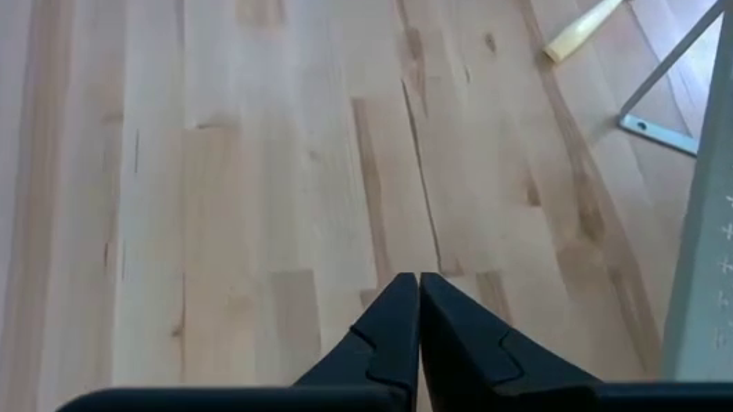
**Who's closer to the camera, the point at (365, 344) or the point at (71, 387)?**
The point at (365, 344)

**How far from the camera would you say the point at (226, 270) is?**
About 12.3 in

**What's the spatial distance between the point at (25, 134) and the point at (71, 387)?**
About 7.6 in

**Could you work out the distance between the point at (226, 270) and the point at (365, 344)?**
About 10.4 in

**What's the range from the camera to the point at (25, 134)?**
About 13.7 in

